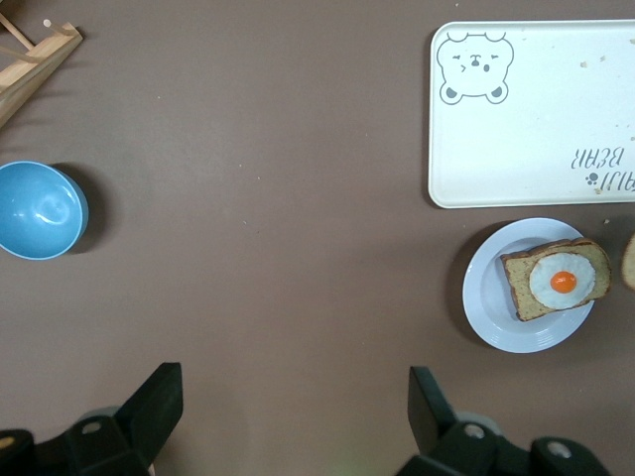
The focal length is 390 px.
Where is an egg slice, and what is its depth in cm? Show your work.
Position in the image: (558, 281)
Edges: (530, 281), (594, 281)
Size in pixels = 594 - 530 = 64 px
True size ~ 10.0 cm
Depth = focal length * true size / size in pixels = 390 * 10.0 / 64 = 60.9 cm
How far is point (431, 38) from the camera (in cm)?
55.5
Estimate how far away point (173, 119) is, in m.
0.555
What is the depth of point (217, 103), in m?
0.555
